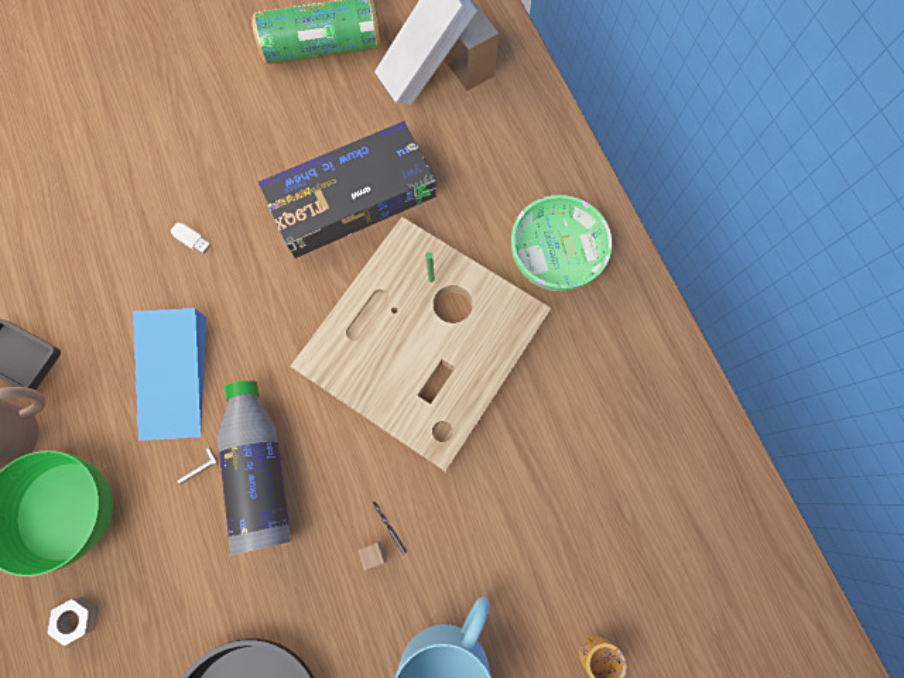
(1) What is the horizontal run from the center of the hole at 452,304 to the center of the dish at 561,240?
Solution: ~0.128 metres.
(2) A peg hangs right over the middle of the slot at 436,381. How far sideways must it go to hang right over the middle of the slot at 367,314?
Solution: ~0.096 metres.
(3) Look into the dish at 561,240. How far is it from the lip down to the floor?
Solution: ~0.025 metres.
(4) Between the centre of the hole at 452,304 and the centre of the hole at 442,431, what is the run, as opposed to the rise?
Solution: ~0.126 metres.
